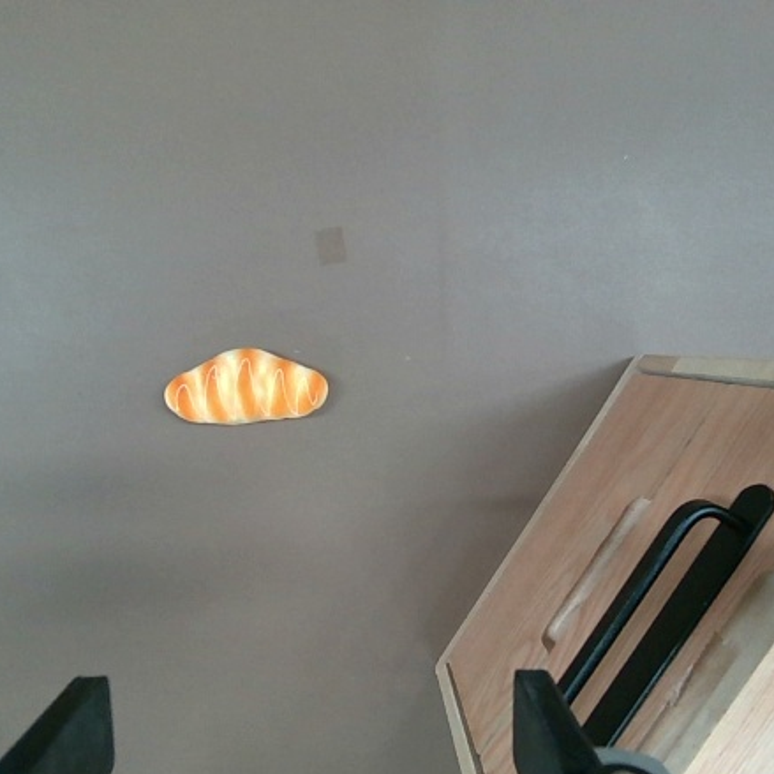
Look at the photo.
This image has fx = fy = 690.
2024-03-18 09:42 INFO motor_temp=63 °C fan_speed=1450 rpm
**Question:** How much does the roll at pixel <245, 390> measure along its longest side, in inches? Tell me briefly.
**Answer:** Roughly 5.3 inches at its longest.

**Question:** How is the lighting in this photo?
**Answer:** The lighting is soft and fairly dim, with gentle shadows on the grey surface.

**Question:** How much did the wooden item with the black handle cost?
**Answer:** Can't tell from the photo

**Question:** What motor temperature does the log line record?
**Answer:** 63 °C

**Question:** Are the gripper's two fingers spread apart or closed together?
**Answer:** Spread apart

